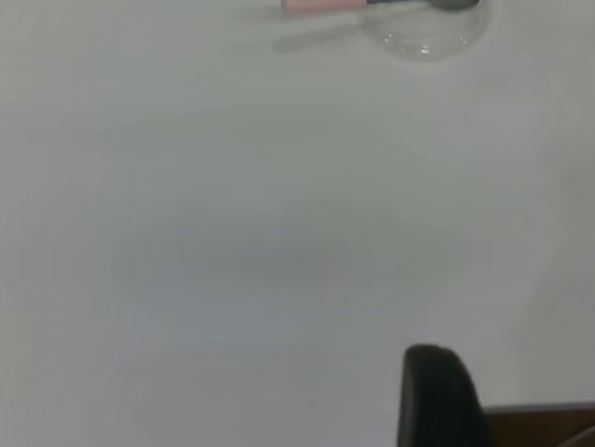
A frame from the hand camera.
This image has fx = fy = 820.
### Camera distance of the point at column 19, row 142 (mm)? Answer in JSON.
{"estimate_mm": 524}

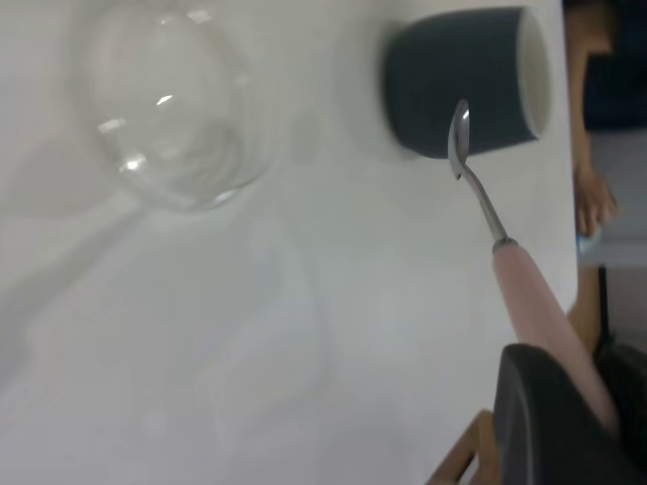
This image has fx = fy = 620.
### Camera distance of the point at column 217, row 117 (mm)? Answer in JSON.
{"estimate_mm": 273}

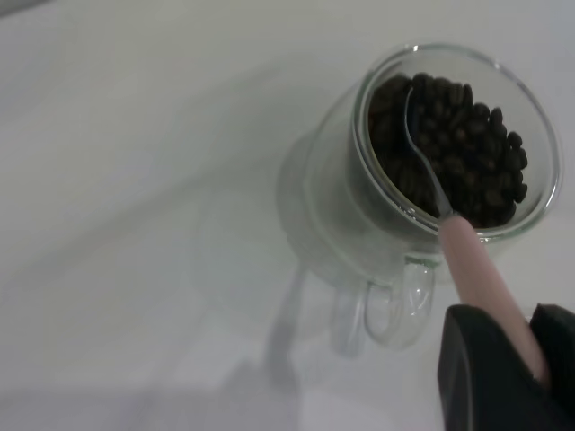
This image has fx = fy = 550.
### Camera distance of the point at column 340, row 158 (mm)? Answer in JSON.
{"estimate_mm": 289}

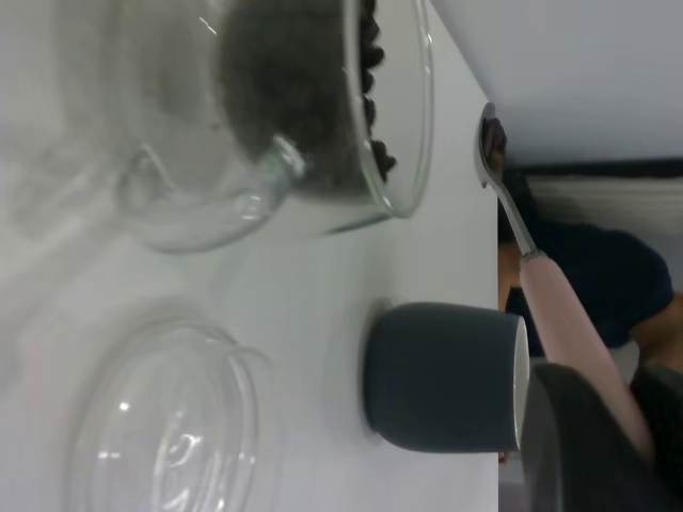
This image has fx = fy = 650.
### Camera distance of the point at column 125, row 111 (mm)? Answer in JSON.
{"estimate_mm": 198}

